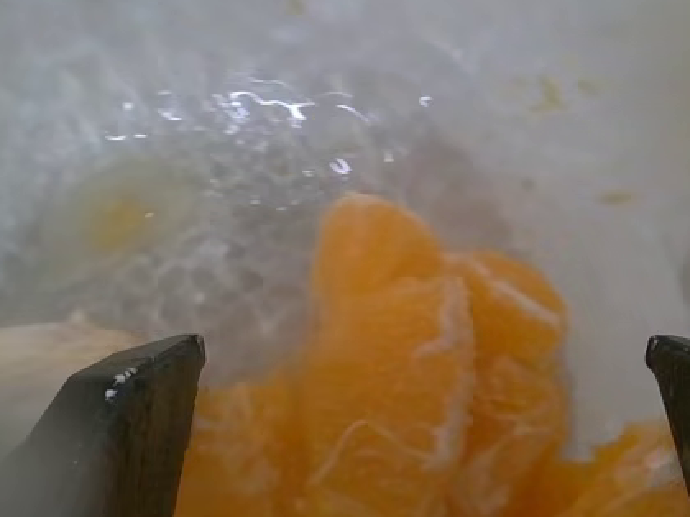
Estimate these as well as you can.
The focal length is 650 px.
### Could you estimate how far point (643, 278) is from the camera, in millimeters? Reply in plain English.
It's 131 millimetres away.

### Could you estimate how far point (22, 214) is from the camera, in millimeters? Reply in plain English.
It's 132 millimetres away.

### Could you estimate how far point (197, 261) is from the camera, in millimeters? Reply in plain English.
It's 130 millimetres away.

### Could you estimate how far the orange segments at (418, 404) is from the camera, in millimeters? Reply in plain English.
It's 92 millimetres away.

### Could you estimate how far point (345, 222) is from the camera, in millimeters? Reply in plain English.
It's 110 millimetres away.

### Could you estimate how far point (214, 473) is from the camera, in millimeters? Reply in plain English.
It's 95 millimetres away.

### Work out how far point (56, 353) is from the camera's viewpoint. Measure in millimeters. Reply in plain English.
I'd estimate 108 millimetres.

